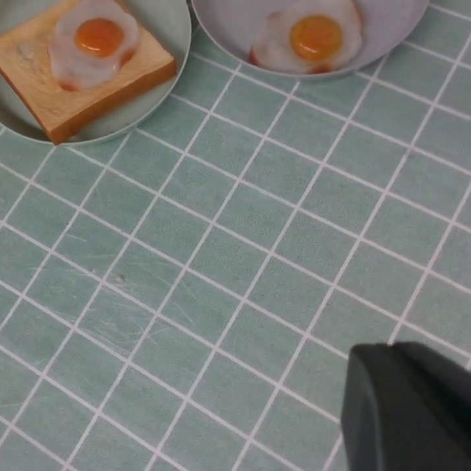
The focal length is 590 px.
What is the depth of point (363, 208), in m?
0.430
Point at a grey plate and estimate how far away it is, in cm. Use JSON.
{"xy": [381, 33], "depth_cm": 46.5}
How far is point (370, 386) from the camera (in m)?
0.094
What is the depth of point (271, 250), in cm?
43.1
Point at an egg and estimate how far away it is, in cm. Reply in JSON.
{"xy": [309, 38], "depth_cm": 46.5}
